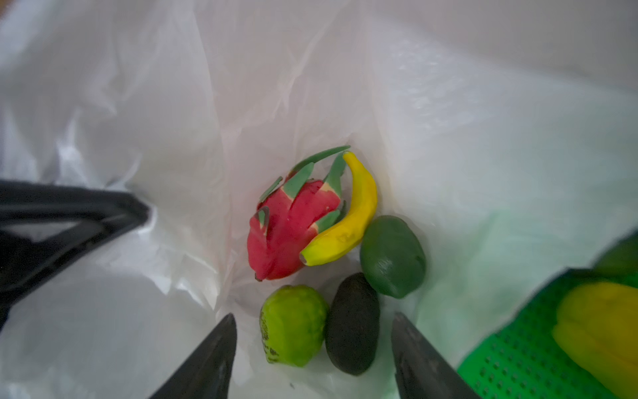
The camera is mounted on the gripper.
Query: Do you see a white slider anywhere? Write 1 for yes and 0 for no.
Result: 0
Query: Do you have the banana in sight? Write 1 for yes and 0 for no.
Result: 1
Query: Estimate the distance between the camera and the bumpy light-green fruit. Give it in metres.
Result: The distance between the lens and the bumpy light-green fruit is 0.215 metres.
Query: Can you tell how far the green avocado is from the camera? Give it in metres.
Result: Measured from the camera, the green avocado is 0.212 metres away.
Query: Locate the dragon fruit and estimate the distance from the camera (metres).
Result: (286, 235), 0.238 metres
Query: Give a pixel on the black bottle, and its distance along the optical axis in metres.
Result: I can't spot any black bottle.
